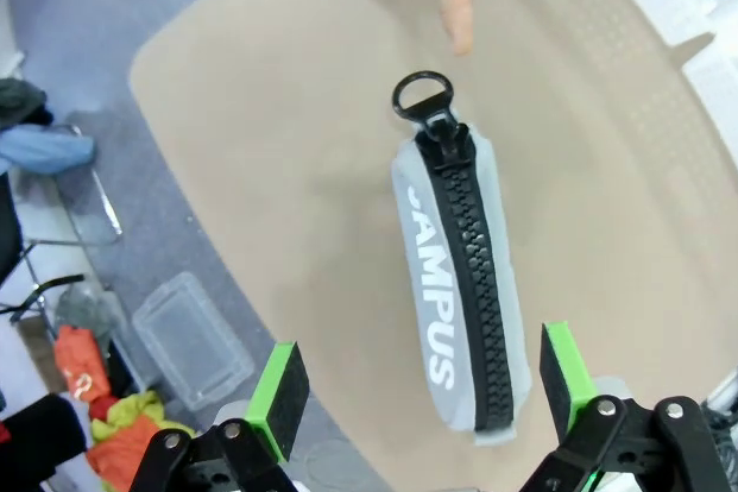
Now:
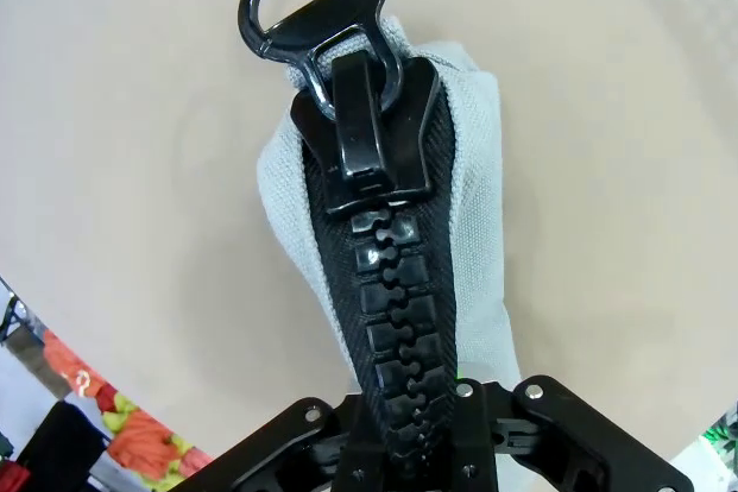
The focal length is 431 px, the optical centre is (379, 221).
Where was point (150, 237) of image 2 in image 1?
[332, 201]
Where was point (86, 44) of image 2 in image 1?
[326, 84]
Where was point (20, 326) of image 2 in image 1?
[39, 314]
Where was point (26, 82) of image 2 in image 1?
[274, 89]
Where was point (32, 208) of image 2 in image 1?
[247, 164]
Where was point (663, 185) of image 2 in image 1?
[620, 235]
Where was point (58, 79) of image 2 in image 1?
[301, 96]
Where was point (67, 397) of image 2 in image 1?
[61, 393]
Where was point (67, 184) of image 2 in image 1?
[284, 157]
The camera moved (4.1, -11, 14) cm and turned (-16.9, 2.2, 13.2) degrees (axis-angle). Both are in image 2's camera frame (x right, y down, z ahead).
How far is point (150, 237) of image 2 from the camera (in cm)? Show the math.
Match in image 1: (332, 201)
Lens distortion: too large to triangulate
Depth by eye ≈ 18.0 cm
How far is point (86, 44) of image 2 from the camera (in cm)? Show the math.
Match in image 1: (326, 84)
Lens distortion: too large to triangulate
Depth by eye ≈ 15.0 cm
